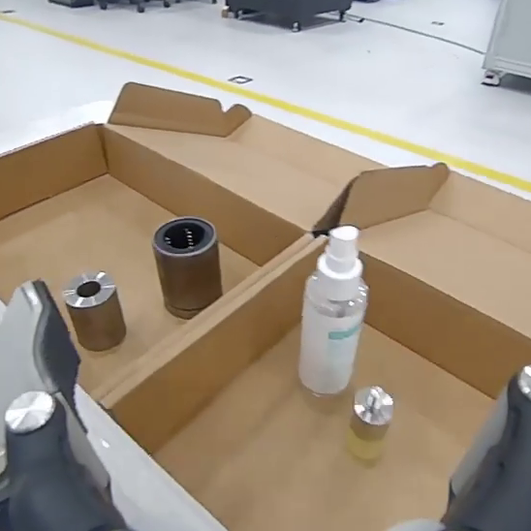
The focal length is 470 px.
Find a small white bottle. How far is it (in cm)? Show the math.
Pixel: (334, 302)
Endpoints: (304, 307), (364, 313)
Apparent size = √((364 − 304)² + (313 − 307)²) = 60 px
Physical size ≈ 4.0 cm
Depth = focal length × physical size ÷ apparent size = 470 × 4.0 ÷ 60 = 31.3 cm
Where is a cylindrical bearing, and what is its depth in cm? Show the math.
Pixel: (188, 249)
Endpoints: (158, 273), (219, 261)
Apparent size = √((219 − 158)² + (273 − 261)²) = 62 px
Physical size ≈ 4.8 cm
Depth = focal length × physical size ÷ apparent size = 470 × 4.8 ÷ 62 = 36.4 cm
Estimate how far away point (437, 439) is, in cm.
32.2
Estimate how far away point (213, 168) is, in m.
0.49
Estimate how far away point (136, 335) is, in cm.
38.2
